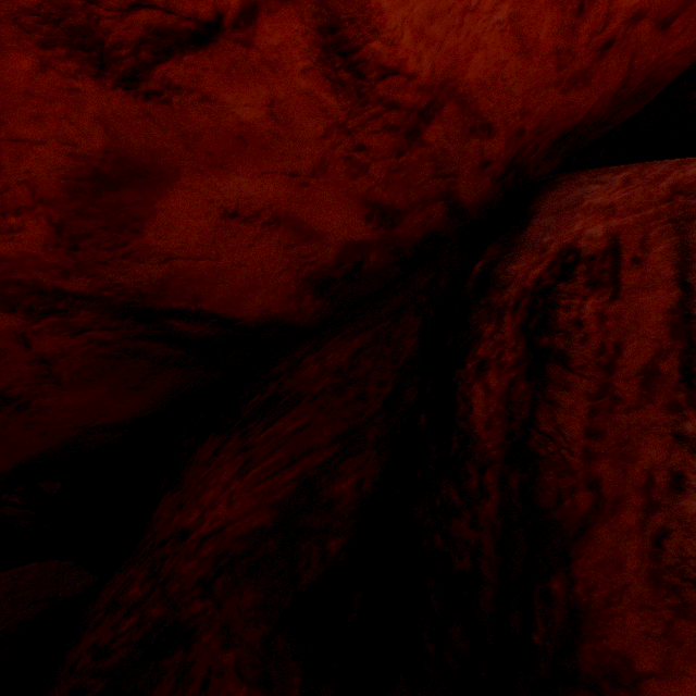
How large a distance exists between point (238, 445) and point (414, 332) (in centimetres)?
152

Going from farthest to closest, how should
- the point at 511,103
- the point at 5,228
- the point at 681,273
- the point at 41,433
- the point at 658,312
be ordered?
the point at 41,433 → the point at 511,103 → the point at 5,228 → the point at 681,273 → the point at 658,312

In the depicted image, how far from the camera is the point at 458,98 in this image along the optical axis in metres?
2.14

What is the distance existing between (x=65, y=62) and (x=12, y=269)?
115 cm

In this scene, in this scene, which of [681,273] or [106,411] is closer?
[681,273]

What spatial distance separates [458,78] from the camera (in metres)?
2.05

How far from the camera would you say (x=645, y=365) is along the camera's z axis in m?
1.39

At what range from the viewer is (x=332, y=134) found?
2062 millimetres

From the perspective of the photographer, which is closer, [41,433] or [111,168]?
[111,168]

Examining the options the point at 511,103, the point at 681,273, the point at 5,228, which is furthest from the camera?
the point at 511,103

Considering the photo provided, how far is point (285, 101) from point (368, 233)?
1.02 meters

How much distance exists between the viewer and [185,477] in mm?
2707

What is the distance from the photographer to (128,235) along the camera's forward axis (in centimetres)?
210

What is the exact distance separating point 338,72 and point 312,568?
262 cm

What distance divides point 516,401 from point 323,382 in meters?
1.35

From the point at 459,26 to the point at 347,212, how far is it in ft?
3.73

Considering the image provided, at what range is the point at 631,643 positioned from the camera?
943mm

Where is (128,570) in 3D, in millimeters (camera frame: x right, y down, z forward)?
(-1515, 1538, 2406)

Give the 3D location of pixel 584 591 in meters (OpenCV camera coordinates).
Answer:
(0.72, 0.74, 1.05)

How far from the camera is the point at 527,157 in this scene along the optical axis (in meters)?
2.79

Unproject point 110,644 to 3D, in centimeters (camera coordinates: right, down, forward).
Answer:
(-142, 177, 208)

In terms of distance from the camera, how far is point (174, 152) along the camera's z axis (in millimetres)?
1895

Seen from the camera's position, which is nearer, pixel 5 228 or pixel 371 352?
pixel 5 228
